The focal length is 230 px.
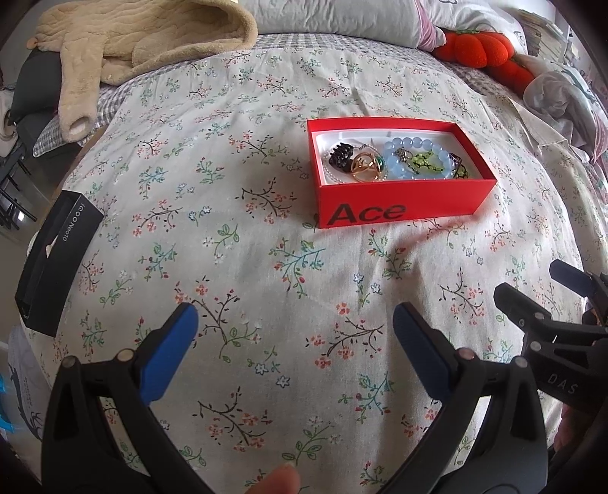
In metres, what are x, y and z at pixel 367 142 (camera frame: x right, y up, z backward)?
(0.075, 0.099, -0.216)

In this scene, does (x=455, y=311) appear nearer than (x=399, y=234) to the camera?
Yes

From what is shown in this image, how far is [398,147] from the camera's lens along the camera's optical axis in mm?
201

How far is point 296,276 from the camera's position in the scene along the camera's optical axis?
19.0 centimetres

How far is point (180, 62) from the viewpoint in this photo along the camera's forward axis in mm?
407

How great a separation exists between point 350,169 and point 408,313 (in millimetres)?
143

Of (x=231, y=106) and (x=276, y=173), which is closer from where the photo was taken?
(x=276, y=173)

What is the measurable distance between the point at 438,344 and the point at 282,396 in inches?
4.63

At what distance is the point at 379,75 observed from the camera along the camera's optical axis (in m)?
0.35

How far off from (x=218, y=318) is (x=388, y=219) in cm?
17.2

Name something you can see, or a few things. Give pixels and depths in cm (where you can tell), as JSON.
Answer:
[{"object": "blue bead bracelet", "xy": [422, 146]}, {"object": "orange plush", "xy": [474, 45]}, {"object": "beige fleece garment", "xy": [125, 41]}, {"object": "black box", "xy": [57, 262]}, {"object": "green stone", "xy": [380, 162], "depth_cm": 18.2}]

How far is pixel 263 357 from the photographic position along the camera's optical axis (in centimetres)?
15.4

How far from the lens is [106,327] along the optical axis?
0.514 ft

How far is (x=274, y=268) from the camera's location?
7.57 inches

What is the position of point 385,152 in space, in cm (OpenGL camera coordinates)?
(8.7, 8.2, -19.9)

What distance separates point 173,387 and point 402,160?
0.912 feet

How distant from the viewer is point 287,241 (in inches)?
7.99

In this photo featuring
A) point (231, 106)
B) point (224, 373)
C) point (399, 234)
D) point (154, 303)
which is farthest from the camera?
point (231, 106)
